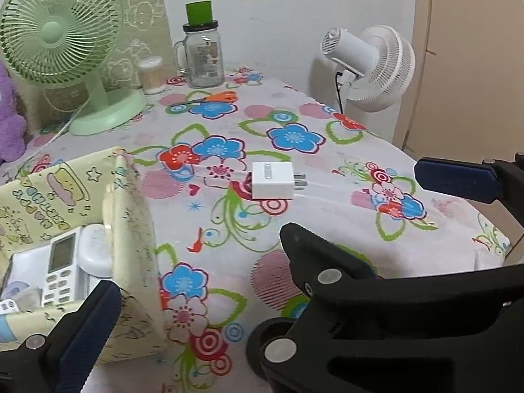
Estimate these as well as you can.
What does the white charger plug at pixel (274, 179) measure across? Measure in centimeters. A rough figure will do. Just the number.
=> 4
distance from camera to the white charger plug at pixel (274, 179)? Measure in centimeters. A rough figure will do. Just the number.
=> 29
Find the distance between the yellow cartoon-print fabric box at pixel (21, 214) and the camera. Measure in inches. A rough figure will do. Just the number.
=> 9
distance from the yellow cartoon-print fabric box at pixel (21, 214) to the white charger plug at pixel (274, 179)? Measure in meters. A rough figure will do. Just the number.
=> 0.27
